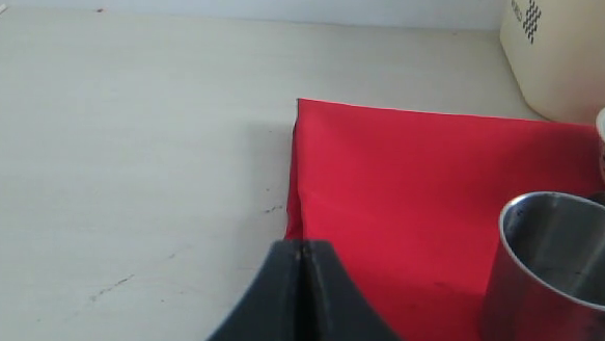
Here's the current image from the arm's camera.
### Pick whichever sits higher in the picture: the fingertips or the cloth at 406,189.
the cloth at 406,189

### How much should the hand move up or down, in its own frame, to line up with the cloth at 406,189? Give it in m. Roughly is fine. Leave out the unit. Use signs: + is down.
0.10

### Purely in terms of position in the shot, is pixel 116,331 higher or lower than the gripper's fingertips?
lower

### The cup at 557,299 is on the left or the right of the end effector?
right

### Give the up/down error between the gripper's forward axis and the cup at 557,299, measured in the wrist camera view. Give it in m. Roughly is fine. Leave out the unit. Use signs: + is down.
0.08

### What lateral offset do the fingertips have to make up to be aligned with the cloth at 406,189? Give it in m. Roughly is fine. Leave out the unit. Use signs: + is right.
0.08

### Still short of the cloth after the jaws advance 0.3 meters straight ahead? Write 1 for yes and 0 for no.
0

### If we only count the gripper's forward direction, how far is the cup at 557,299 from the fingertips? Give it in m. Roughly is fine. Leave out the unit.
0.09

